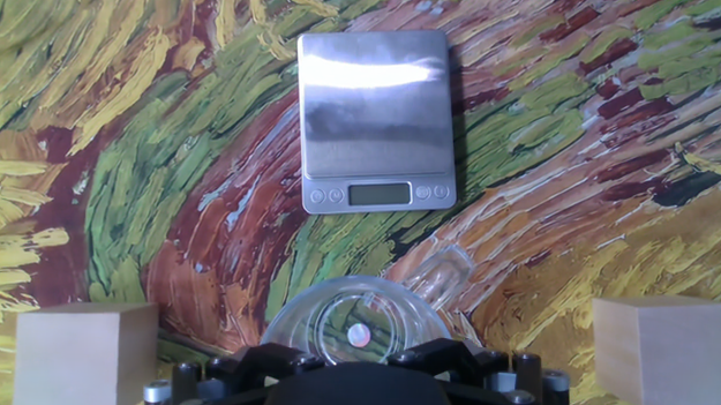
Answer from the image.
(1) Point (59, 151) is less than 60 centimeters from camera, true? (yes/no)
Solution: yes
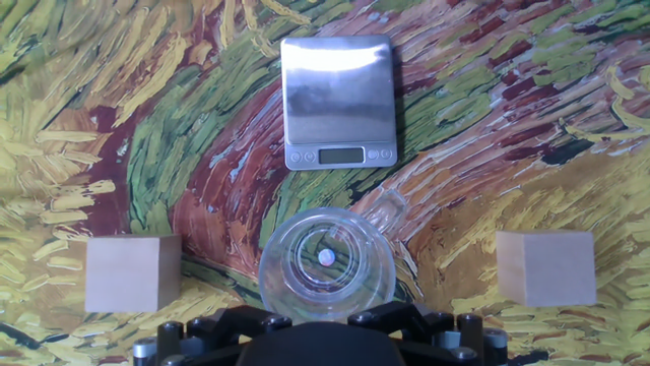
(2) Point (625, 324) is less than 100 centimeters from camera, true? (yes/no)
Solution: yes
